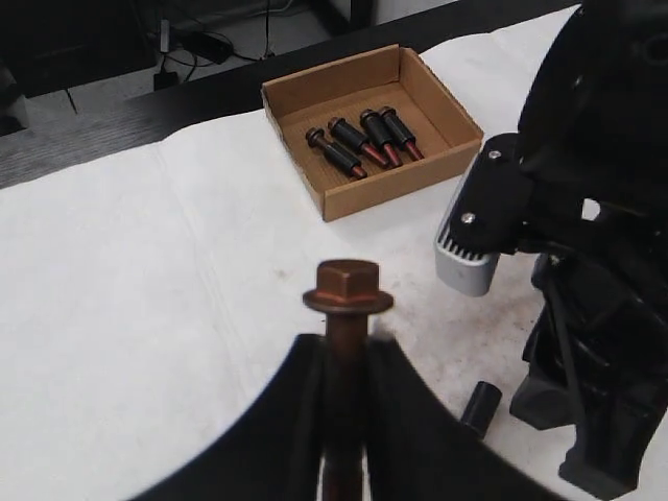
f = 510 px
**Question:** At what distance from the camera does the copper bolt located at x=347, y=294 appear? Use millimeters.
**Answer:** 107

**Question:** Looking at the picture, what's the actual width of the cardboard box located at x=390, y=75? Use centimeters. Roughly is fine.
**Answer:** 16

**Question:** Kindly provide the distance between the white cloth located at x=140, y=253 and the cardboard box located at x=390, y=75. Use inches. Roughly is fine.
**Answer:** 12

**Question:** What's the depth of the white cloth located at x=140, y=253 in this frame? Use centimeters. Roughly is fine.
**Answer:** 43

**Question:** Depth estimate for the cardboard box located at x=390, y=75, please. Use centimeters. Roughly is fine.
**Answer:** 55

